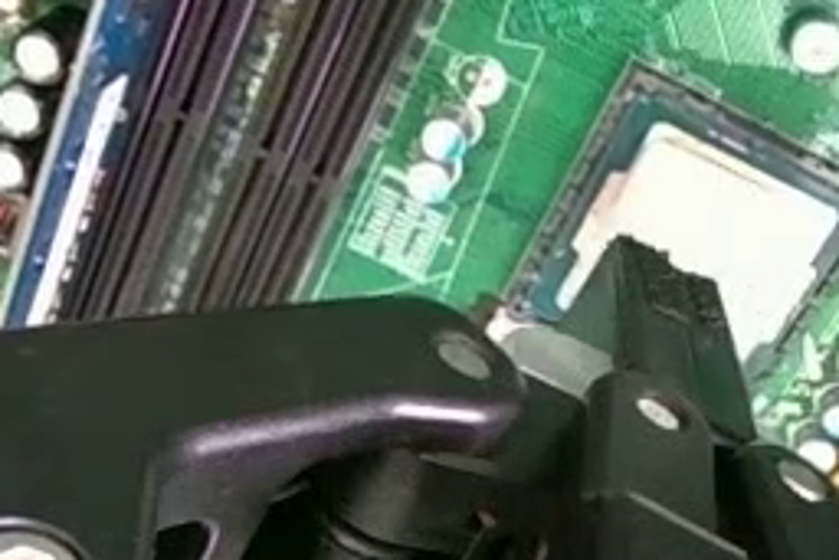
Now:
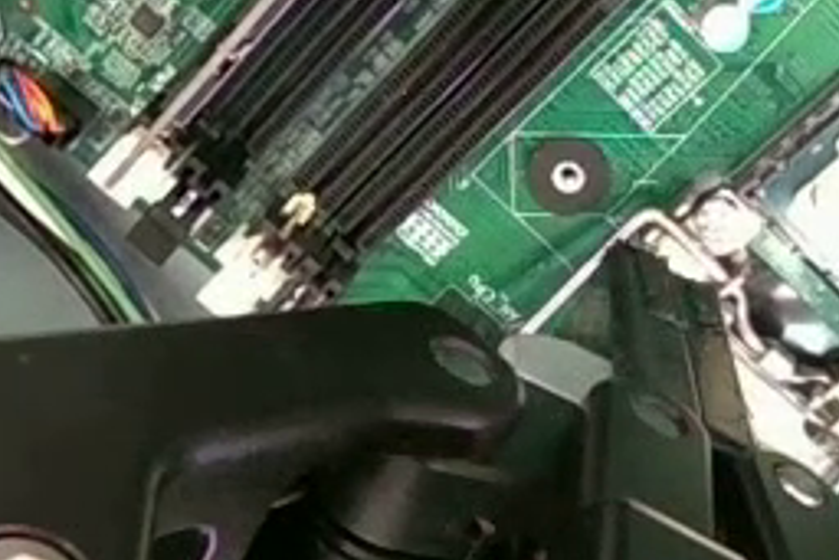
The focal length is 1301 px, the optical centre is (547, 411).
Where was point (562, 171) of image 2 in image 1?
hidden
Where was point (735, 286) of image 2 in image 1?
hidden
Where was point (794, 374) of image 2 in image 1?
hidden
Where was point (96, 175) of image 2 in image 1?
out of view
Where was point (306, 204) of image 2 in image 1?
hidden
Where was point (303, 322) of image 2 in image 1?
on the gripper
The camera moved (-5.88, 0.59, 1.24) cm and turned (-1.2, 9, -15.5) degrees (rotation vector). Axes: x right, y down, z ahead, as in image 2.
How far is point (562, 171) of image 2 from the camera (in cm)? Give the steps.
In image 1: hidden, so can't triangulate
Depth ~ 18.8 cm
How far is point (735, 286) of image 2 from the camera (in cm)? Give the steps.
In image 1: hidden, so can't triangulate
Depth ~ 19.2 cm
